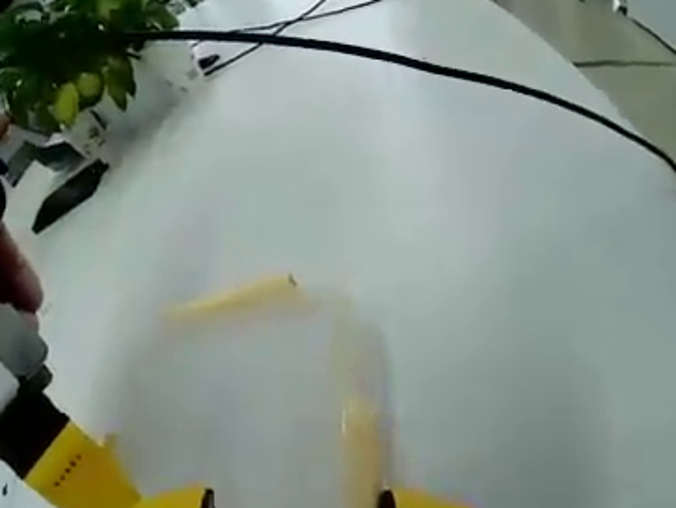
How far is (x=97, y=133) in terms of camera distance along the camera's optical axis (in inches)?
22.17

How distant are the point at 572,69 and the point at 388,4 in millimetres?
356

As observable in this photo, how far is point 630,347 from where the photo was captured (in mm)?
158

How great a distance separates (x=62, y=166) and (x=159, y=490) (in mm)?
669

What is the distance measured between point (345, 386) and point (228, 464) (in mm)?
80

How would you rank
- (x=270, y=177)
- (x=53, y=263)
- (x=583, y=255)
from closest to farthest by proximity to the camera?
(x=583, y=255), (x=270, y=177), (x=53, y=263)

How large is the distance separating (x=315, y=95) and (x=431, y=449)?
363 millimetres

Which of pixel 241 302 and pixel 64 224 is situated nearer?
pixel 241 302

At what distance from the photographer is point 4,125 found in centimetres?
92.2

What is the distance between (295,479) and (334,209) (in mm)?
182

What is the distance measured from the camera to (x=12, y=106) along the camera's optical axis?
433mm

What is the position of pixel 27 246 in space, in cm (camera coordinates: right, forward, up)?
(-50.8, 50.4, 3.3)

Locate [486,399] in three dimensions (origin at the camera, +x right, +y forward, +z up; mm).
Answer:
(73, 170, -67)

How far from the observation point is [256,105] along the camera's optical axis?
0.443 metres

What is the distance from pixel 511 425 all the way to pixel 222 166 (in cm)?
33.8

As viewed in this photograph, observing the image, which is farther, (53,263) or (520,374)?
(53,263)

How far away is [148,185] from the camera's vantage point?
42.3 centimetres

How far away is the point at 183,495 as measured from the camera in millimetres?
86

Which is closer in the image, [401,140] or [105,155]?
[401,140]

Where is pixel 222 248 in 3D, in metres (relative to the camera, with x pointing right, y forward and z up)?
(-0.090, 0.299, 0.005)

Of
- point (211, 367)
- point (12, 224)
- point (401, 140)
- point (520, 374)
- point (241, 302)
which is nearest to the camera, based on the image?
point (520, 374)

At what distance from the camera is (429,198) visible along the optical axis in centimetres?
26.1

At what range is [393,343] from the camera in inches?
8.09
